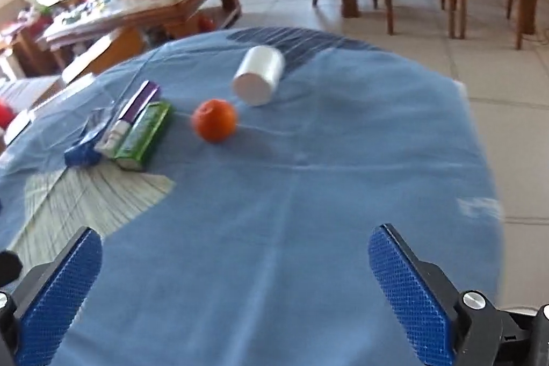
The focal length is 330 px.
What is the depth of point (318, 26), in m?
1.987
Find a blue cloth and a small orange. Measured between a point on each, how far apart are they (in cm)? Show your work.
Blue cloth: pixel (236, 338), depth ≈ 16.1 cm
Small orange: pixel (216, 117), depth ≈ 27.9 cm
Gap in the image plane ≈ 12.9 cm
Depth gap = 27.9 - 16.1 = 11.8 cm
Total distance = √(gap in the image plane² + depth gap²) = √(12.9² + 11.8²) = 17.5 cm
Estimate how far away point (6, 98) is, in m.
1.676
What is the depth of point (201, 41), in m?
0.456
